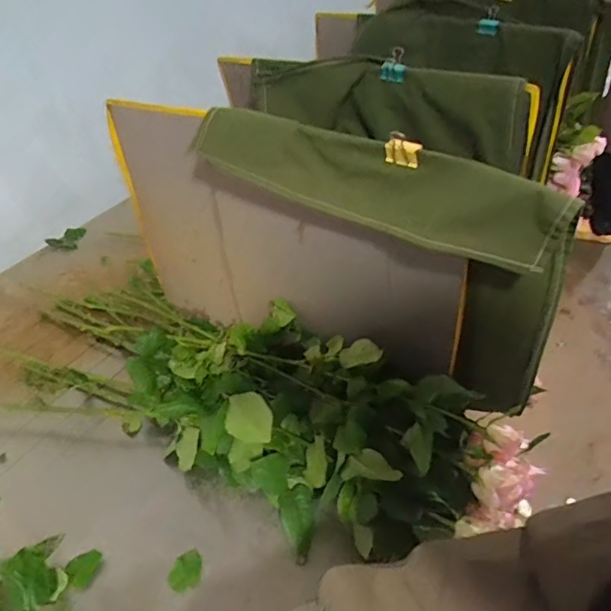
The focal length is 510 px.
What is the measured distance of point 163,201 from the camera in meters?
0.748

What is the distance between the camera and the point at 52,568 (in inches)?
22.74

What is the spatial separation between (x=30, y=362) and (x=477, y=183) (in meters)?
0.764

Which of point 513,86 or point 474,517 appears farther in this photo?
point 513,86

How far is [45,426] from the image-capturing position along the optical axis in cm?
76.3

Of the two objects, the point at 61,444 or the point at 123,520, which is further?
the point at 61,444

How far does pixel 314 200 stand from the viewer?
558 mm

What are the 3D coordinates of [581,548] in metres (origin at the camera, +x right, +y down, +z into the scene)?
(0.177, 0.156, 0.328)

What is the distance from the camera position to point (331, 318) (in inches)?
27.81

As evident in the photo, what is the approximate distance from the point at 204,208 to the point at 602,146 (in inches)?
28.46

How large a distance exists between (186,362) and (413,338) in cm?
32.9

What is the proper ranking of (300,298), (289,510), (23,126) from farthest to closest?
(23,126)
(300,298)
(289,510)

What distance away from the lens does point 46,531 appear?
0.629 m

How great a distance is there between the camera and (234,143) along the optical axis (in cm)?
57.6

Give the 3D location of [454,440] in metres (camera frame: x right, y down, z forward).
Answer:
(0.172, 0.156, 0.591)

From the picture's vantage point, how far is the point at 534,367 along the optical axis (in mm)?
604

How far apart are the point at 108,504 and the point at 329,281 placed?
1.334 feet

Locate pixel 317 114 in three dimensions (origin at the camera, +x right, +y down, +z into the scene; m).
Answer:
(0.019, -0.288, 0.769)

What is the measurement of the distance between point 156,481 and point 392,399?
339 millimetres

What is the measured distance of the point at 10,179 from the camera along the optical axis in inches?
51.12

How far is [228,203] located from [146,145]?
5.58 inches

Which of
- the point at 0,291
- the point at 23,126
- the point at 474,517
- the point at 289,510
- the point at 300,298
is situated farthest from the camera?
the point at 23,126

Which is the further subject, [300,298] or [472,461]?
[300,298]
